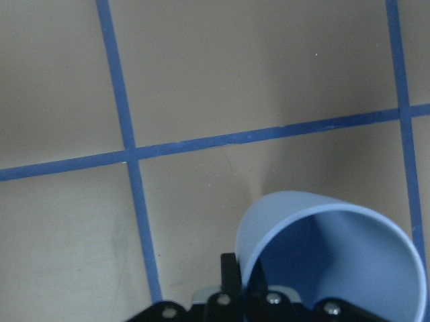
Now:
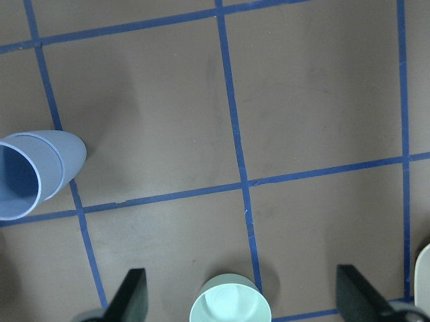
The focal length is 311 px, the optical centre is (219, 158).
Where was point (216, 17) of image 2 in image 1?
[125, 163]
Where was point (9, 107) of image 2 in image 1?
out of view
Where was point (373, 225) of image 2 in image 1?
out of view
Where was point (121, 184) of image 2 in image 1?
out of view
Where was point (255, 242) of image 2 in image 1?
out of view
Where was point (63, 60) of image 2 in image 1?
out of view
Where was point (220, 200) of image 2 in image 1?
out of view
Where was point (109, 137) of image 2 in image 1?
out of view
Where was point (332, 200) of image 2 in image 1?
out of view
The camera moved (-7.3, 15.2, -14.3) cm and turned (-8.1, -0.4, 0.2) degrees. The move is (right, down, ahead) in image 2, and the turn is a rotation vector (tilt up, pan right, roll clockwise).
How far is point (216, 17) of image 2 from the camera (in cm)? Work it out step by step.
In image 1: (125, 163)
Lens distortion: small
Without the rotation = (125, 163) rotated by (8.1, 0.4, -0.2) degrees = (127, 119)
Parallax in y = 119 − 17 = 102 px
Pixels from centre = 119 − 158 = -39 px
Depth = (focal length × move down − pixels from centre × move ahead) ÷ parallax = (311 × 15.2 − (-39) × (-14.3)) ÷ 102 = (4727.2 − 557.7) ÷ 102 = 4169.5 ÷ 102 = 40.9 cm
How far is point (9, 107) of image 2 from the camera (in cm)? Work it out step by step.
In image 1: out of view, so can't triangulate
Depth ≈ 42.5 cm
